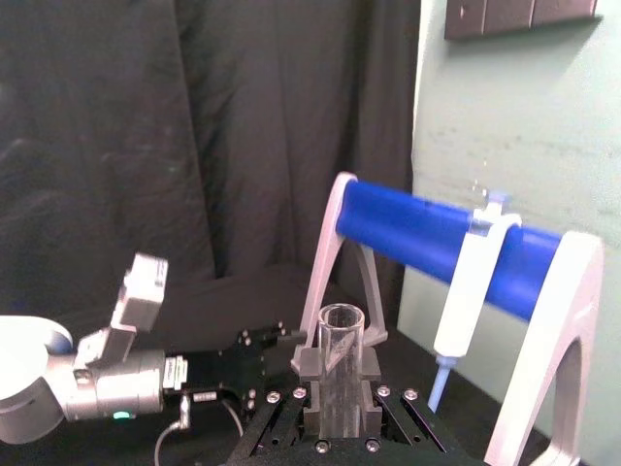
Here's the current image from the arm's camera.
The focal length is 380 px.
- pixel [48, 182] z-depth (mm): 628
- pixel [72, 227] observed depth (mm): 671
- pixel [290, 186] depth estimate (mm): 845
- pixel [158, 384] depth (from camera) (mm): 348
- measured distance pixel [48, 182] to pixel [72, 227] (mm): 87
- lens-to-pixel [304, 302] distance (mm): 740
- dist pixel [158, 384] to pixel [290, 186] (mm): 561
